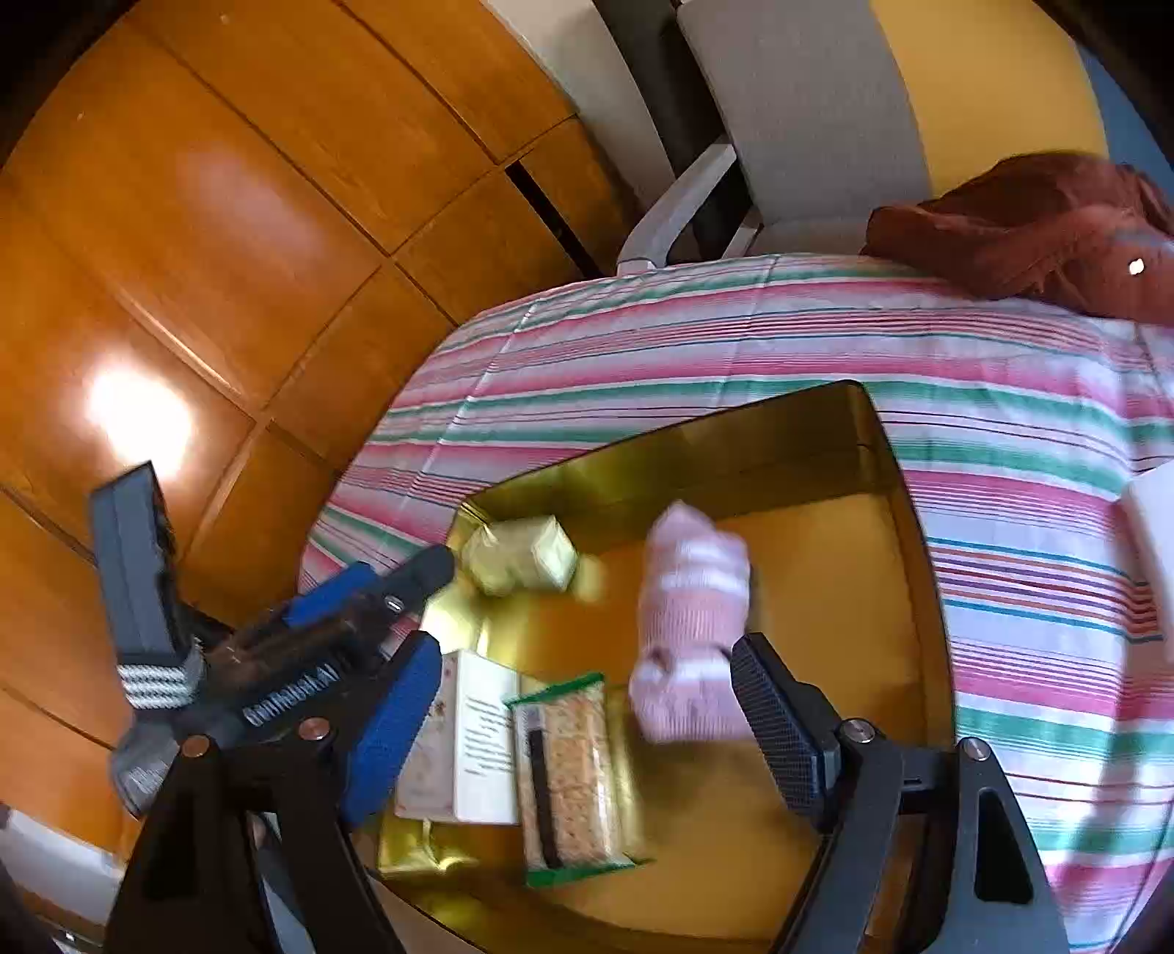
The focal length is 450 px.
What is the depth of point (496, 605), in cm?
31.8
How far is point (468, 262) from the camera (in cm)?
84.3
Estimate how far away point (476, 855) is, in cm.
21.4
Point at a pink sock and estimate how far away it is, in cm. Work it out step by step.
Pixel: (695, 597)
Edges: (639, 622), (745, 621)
Span in pixels = √((745 − 639)² + (622 − 621)²) = 106 px
Physical span ≈ 5.0 cm
Depth = focal length × physical span / span in pixels = 450 × 5.0 / 106 = 21.2 cm
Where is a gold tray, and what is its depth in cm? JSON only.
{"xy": [797, 472], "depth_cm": 23.6}
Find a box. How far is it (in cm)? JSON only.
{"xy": [458, 770], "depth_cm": 18.9}
